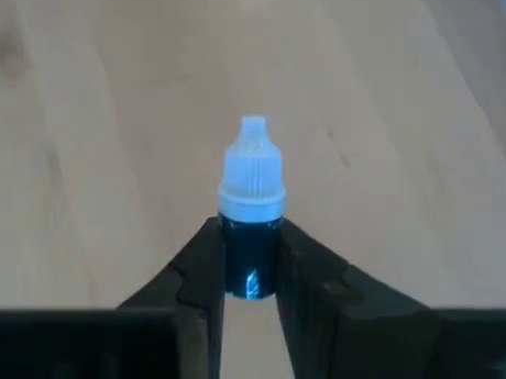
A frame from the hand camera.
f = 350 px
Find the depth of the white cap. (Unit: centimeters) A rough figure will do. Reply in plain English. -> It's roughly 9 centimetres from the lens.
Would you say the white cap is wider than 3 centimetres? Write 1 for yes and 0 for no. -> 0
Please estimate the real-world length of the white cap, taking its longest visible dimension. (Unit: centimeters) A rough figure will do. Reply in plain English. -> My estimate is 3 centimetres.
